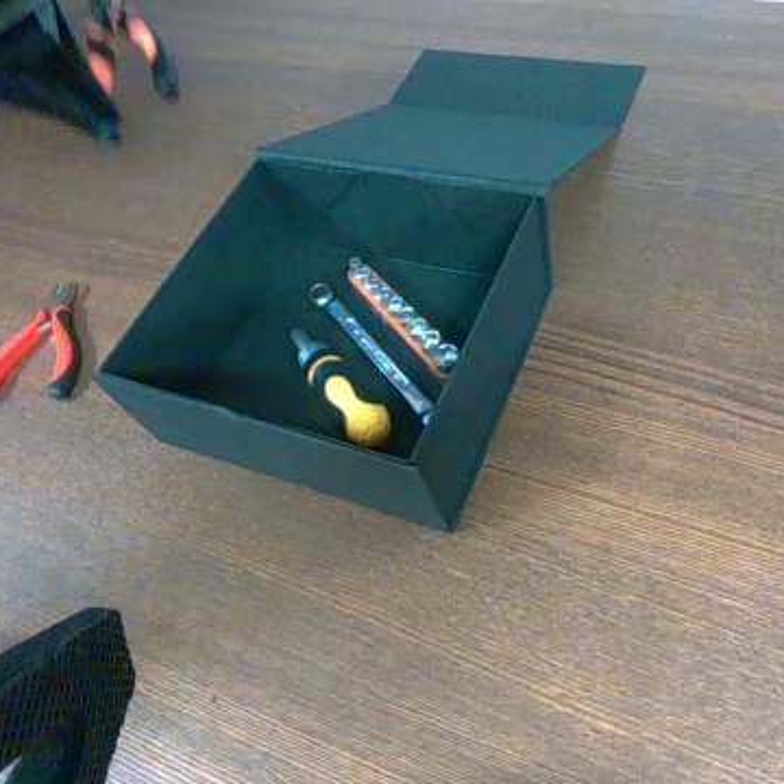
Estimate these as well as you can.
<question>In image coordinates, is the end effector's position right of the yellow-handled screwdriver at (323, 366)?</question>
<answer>yes</answer>
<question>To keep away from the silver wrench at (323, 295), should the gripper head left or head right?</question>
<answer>right</answer>
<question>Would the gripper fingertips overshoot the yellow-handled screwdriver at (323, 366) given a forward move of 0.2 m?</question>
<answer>no</answer>
